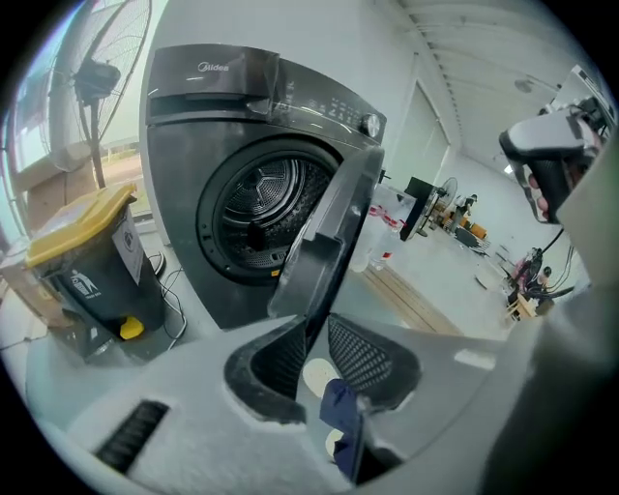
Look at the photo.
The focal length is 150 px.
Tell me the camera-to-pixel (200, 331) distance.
around 493 mm
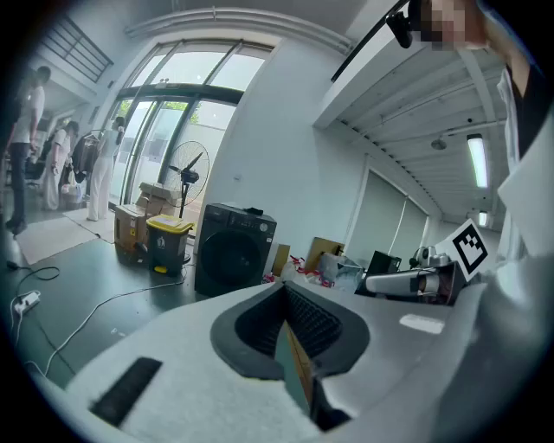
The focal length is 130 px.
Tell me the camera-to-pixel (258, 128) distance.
around 1647 mm
